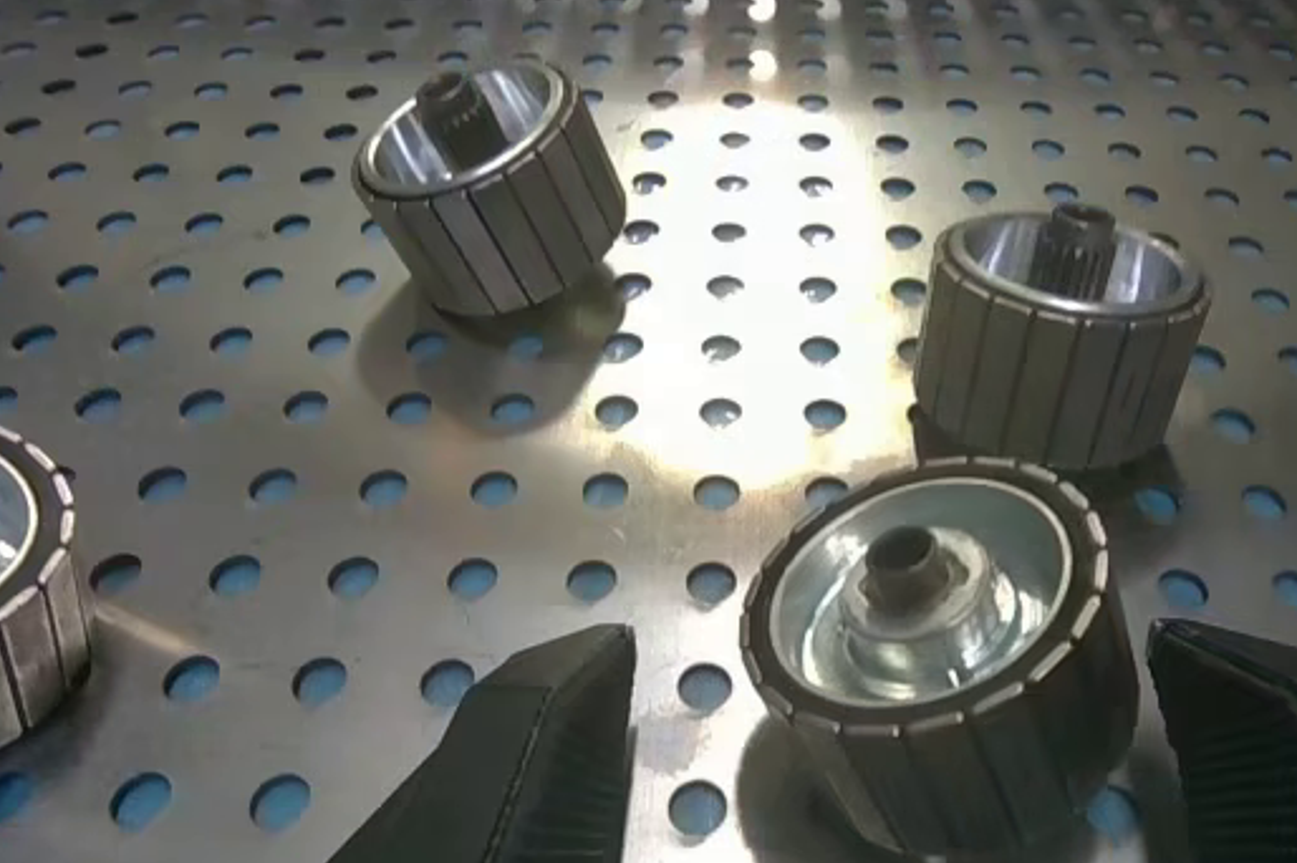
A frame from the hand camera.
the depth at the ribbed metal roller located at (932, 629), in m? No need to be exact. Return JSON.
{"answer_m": 0.09}

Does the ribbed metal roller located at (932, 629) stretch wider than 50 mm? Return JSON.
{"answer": false}

